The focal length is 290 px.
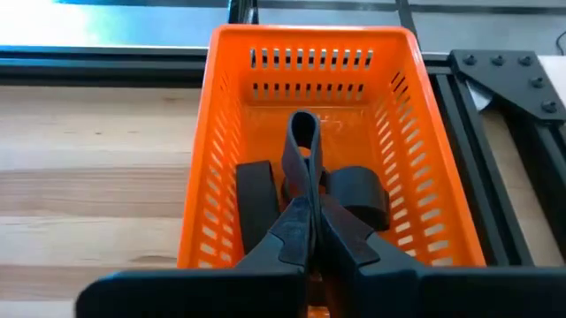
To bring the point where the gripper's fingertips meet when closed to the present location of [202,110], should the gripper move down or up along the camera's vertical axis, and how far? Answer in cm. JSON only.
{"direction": "up", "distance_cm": 4.1}

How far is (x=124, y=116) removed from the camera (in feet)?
0.652

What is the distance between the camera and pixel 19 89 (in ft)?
0.677

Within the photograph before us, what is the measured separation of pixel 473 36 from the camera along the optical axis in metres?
1.537

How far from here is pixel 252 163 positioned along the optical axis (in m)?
0.166

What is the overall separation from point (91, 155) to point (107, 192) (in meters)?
0.030

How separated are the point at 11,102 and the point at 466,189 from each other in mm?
307

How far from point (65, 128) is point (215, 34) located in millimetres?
127

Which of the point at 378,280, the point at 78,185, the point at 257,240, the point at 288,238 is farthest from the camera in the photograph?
the point at 78,185

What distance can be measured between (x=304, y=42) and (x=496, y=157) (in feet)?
0.483

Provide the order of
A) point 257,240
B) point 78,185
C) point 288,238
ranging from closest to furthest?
point 288,238 → point 257,240 → point 78,185

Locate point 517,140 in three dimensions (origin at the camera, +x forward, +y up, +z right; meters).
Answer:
(0.192, 0.013, 0.155)

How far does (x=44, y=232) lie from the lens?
161 mm

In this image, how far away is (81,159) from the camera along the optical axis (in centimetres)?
18.3

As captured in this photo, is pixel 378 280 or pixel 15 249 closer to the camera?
pixel 378 280

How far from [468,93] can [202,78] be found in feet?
0.606

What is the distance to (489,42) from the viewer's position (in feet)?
4.994

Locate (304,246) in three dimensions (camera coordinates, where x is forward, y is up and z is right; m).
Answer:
(0.067, -0.020, 0.004)

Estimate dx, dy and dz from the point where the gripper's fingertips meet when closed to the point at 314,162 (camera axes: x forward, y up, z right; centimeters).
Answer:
(0.0, 1.7, -0.1)

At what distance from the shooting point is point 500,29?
1579mm

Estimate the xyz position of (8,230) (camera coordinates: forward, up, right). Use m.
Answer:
(0.161, -0.041, -0.159)

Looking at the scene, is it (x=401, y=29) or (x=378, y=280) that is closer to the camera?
(x=378, y=280)

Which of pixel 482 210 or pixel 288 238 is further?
pixel 482 210

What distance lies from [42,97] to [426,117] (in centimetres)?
25.4

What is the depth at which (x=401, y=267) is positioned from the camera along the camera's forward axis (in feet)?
0.192

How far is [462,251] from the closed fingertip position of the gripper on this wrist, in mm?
61

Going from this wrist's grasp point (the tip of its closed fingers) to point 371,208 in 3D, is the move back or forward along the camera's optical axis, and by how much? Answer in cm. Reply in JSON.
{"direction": "forward", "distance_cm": 2.2}
